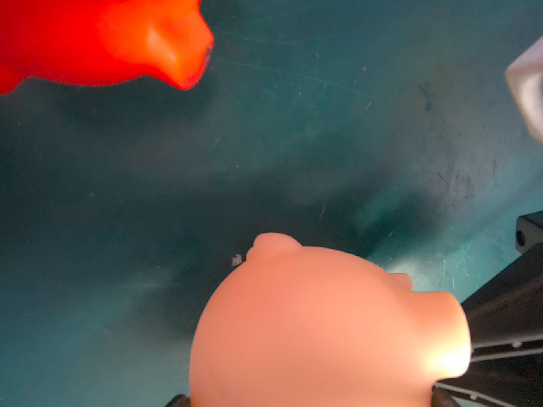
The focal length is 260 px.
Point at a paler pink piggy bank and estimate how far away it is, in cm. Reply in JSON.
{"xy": [324, 350], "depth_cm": 8.1}
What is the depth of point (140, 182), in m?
0.13
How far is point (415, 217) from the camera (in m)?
0.18
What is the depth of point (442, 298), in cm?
9.6
